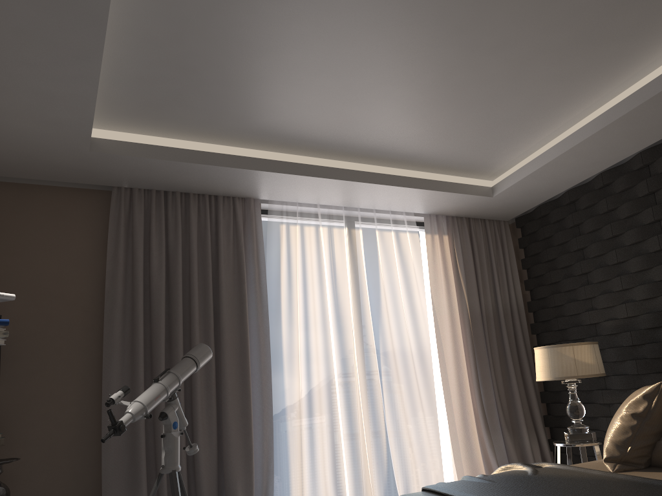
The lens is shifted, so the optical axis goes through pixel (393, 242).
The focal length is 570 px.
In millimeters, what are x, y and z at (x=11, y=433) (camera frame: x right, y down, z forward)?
(-2177, 1092, 3242)

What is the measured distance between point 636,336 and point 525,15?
7.96ft

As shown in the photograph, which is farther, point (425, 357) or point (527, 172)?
point (425, 357)

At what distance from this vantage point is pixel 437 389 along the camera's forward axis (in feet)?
15.3

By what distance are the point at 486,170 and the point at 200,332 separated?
250cm

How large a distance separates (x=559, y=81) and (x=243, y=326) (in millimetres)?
2559

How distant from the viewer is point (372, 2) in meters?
2.45

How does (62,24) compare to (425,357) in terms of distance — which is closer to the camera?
(62,24)

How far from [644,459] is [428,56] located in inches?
85.4

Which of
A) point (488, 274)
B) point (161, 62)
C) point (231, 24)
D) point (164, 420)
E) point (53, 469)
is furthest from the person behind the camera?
point (488, 274)

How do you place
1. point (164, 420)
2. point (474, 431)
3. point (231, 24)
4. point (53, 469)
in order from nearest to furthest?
point (231, 24) → point (164, 420) → point (53, 469) → point (474, 431)

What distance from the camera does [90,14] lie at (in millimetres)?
2101

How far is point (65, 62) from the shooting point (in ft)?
7.80

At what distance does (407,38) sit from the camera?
107 inches

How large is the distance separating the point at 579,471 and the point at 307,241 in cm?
260

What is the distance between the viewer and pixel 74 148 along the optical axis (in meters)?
3.16

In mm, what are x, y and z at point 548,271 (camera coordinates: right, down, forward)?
(1349, 255, 4950)

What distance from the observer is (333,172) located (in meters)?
4.00

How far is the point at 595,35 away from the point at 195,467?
132 inches

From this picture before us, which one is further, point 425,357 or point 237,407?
point 425,357

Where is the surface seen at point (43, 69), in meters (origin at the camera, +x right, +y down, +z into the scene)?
(-1.48, -0.73, 2.41)

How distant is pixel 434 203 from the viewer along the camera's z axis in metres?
4.74

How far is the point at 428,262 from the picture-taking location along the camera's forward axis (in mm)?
4914
